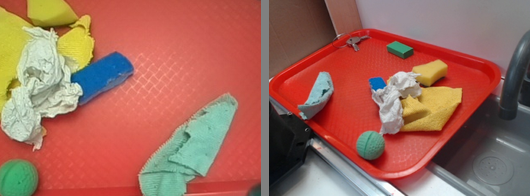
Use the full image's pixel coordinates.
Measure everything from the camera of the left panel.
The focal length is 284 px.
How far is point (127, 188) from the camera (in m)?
0.299
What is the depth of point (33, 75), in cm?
28.0
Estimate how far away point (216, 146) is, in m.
0.294
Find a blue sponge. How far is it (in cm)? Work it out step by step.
Location: (103, 74)
Edge pixels: (81, 87), (128, 60)
Span in the image = √((128 − 81)² + (87 − 60)²) = 54 px
Physical span ≈ 5.7 cm
Distance from the camera = focal length × physical span / span in the image = 284 × 5.7 / 54 = 30.0 cm
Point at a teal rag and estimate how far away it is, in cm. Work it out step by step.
Location: (194, 148)
Edge pixels: (171, 135), (208, 170)
Span in the image = √((208 − 171)² + (170 − 135)²) = 51 px
Physical span ≈ 5.2 cm
Distance from the camera = focal length × physical span / span in the image = 284 × 5.2 / 51 = 29.0 cm
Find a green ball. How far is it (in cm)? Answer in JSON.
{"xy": [15, 179], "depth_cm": 27.3}
